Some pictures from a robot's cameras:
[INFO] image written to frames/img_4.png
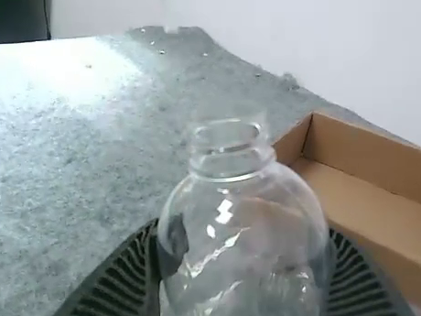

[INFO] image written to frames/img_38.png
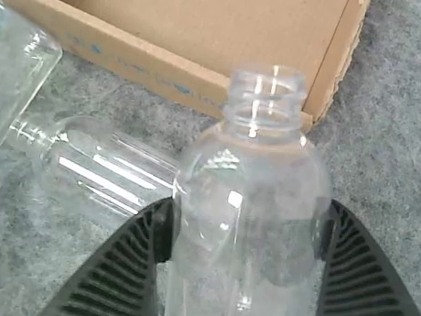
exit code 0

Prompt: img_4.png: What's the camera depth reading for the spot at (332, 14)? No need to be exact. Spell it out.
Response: Fifty-six centimetres

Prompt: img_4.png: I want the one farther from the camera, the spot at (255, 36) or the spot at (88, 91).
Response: The spot at (255, 36)

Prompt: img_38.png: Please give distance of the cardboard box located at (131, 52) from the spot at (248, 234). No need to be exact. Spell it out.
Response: Twelve centimetres

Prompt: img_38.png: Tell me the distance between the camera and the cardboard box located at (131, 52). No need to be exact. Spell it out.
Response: Twenty centimetres

